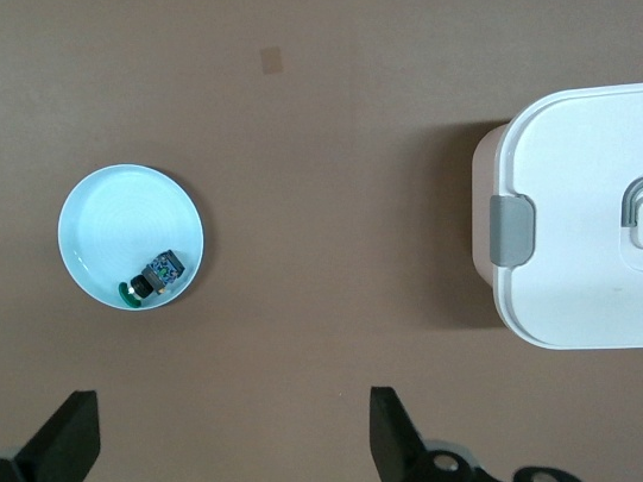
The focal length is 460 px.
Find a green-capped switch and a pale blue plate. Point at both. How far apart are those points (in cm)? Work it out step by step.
Green-capped switch: pixel (155, 279), depth ≈ 56.5 cm
Pale blue plate: pixel (101, 218), depth ≈ 58.5 cm
Offset across the image ≈ 10.4 cm
Depth offset = 58.5 − 56.5 = 2.0 cm
Total distance = √(offset across the image² + depth offset²) = √(10.4² + 2.0²) = 10.6 cm
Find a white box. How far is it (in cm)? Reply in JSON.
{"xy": [579, 230], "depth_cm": 40.7}
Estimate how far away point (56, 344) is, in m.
0.621
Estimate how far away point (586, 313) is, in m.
0.416
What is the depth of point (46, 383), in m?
0.631
